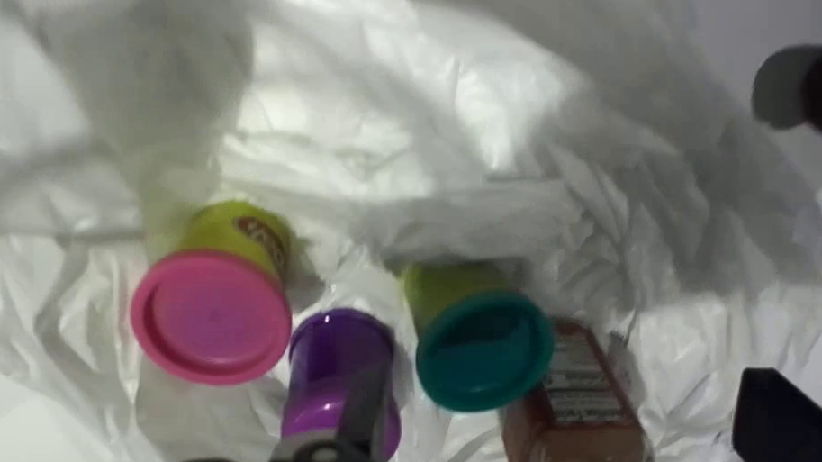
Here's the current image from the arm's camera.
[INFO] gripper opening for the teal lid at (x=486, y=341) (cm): 5
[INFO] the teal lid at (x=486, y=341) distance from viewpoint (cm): 24
